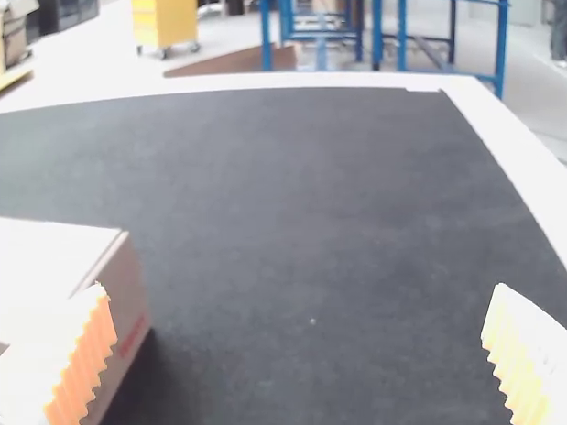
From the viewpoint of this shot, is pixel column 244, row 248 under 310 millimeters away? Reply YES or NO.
NO
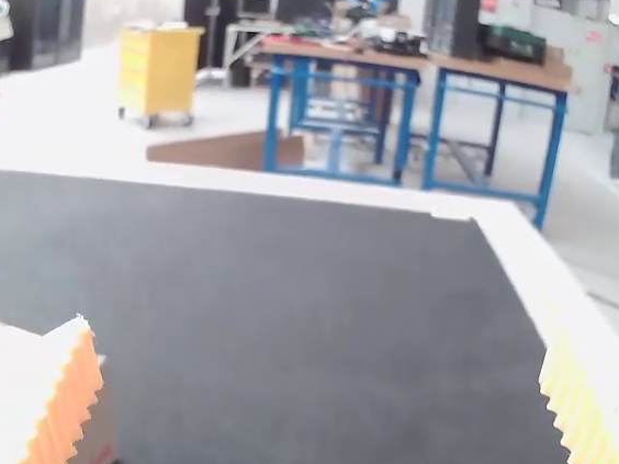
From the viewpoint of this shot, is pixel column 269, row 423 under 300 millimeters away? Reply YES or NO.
NO
